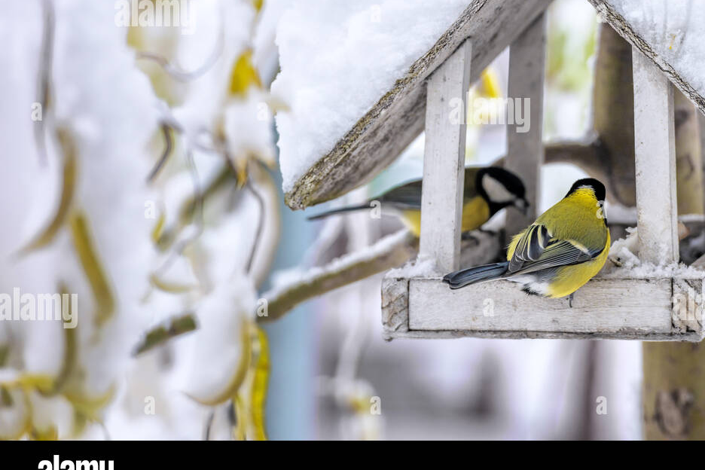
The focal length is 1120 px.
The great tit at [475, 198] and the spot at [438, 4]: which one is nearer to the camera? the spot at [438, 4]
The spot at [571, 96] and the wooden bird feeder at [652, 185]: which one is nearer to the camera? the wooden bird feeder at [652, 185]
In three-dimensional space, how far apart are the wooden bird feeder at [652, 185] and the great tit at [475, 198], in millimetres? ~181 mm
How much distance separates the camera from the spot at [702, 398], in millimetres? ~751 mm
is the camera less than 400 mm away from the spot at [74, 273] no
